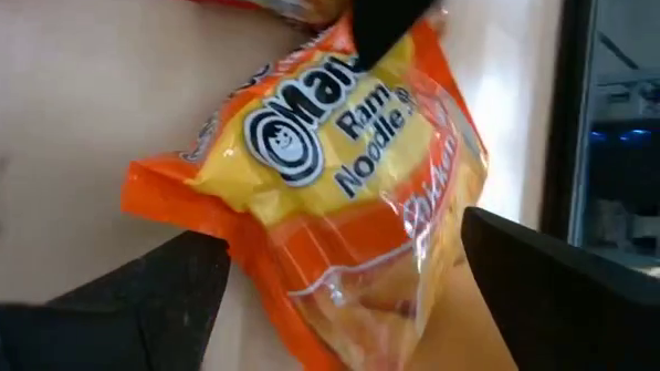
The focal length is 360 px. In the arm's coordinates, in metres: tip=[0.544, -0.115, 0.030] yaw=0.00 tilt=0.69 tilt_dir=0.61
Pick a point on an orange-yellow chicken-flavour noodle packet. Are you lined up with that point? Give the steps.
Orange-yellow chicken-flavour noodle packet: at (328, 195)
Spot straight below the gripper: (341, 233)
Offset right in the picture ≈ -0.011 m
Offset up in the picture ≈ 0.012 m
Picture right, in the arm's axes = (cos(yaw), sin(yaw)) = (cos(0.00), sin(0.00)) = (1.000, 0.000)
Picture up, in the arm's axes = (-sin(yaw), cos(yaw)) = (0.000, 1.000)
Move = offset right * picture right + offset up * picture up = -0.011 * (1.000, 0.000) + 0.012 * (0.000, 1.000) = (-0.011, 0.012) m
New position = tip + move = (0.544, -0.115) + (-0.011, 0.012) = (0.533, -0.103) m
Distance to move = sqrt((-0.011)^2 + 0.012^2) = 0.016 m
Lined up (within 0.02 m)? 0.016 < 0.02, so yes
